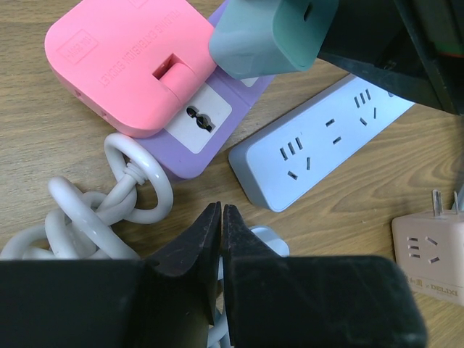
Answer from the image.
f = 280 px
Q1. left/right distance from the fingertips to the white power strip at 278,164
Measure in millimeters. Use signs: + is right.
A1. 31

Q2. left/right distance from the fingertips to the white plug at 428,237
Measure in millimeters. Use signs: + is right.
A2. 147

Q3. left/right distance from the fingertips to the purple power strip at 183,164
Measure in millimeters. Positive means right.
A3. -19

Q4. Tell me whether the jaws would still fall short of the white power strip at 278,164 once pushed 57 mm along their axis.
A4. No.

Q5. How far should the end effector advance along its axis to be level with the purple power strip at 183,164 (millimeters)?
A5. 9

